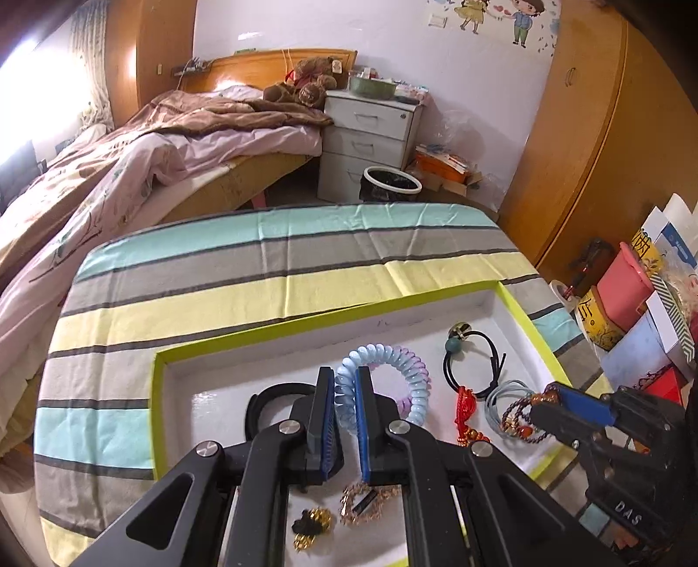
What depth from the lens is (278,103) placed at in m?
0.928

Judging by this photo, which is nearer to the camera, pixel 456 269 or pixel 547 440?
pixel 547 440

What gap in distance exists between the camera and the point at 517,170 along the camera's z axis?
1156 millimetres

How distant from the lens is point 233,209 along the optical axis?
2.577 ft

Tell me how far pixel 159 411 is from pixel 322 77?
4.464ft

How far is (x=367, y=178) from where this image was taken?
3.114ft

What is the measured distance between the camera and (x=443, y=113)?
1.106 metres

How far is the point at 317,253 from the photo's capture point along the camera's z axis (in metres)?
0.257

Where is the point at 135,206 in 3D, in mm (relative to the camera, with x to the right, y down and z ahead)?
(-495, -234, 455)

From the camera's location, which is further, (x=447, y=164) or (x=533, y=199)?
(x=447, y=164)

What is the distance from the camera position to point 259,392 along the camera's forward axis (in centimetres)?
16.0

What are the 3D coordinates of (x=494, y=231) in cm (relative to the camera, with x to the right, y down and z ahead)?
(21.7, -10.8, 34.1)

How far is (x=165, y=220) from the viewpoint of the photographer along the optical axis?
541 millimetres

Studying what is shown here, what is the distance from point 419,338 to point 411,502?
0.157 metres

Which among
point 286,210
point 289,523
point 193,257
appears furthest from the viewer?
point 286,210

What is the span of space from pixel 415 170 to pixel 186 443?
136.7cm

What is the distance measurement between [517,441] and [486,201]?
1611 mm
